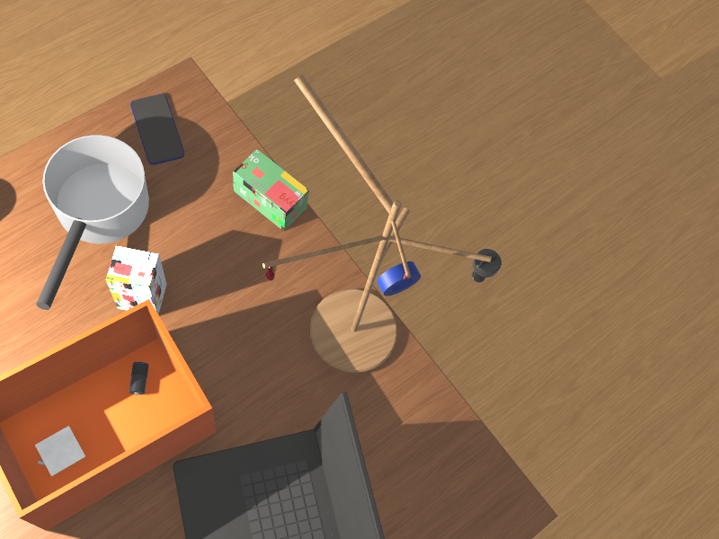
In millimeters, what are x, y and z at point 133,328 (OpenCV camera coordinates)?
(-362, 94, 1368)

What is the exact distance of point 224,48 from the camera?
2853 millimetres

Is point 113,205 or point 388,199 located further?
point 113,205

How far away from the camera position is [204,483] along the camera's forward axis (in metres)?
1.379

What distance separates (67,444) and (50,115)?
1.590m

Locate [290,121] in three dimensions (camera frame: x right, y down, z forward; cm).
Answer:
(-22.3, -48.0, 277.3)

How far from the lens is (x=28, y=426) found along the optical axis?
139.1 centimetres

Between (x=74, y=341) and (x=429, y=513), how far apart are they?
2.075 feet

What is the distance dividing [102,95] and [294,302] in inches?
59.89

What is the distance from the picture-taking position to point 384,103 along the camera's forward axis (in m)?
2.842

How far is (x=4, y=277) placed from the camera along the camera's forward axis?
1485mm

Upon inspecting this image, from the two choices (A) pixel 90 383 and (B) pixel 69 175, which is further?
(B) pixel 69 175

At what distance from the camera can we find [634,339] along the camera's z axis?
2618mm

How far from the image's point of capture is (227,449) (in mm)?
1405

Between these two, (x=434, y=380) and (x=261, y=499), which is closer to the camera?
(x=261, y=499)

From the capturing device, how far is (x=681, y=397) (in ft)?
8.406

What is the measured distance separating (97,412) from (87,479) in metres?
0.215
